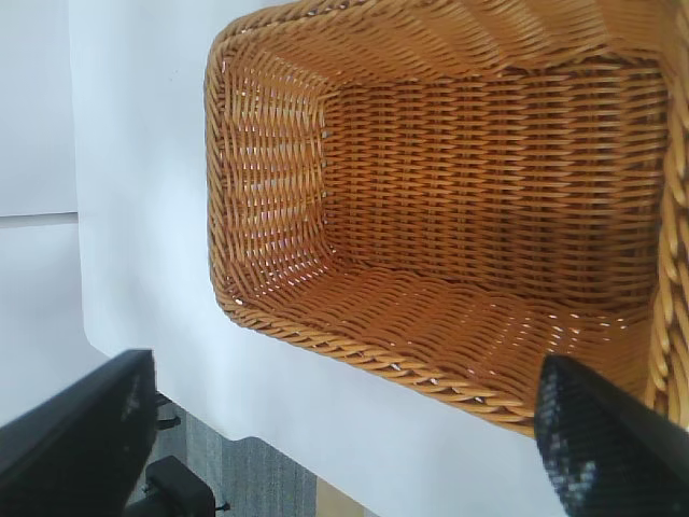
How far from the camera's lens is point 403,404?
374 mm

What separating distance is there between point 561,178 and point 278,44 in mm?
178

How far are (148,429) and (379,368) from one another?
16.7 cm

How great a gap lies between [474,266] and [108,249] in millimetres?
490

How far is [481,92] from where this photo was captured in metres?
0.307

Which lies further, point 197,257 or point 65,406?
point 197,257

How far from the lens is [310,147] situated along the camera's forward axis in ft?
1.284

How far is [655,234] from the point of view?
0.844 feet

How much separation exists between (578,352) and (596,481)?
16.6cm

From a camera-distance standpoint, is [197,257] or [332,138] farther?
[197,257]

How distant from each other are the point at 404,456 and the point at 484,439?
0.068 metres

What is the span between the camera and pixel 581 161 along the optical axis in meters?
0.276

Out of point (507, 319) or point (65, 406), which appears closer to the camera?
point (65, 406)

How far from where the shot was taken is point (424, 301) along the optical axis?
32.1cm

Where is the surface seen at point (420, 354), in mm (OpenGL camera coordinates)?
(35, -53, -266)

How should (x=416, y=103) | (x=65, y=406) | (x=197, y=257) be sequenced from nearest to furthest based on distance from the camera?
(x=65, y=406), (x=416, y=103), (x=197, y=257)

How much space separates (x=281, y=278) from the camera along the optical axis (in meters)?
0.380

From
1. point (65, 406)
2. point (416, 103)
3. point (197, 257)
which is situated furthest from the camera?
point (197, 257)

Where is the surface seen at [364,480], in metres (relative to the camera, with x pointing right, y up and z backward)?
(0.012, -0.172, -0.407)

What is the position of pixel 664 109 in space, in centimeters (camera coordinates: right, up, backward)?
(14.3, 6.2, -25.1)

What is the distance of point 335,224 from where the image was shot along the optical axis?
393mm

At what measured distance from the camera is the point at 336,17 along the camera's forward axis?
0.273 metres

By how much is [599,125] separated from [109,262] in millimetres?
568
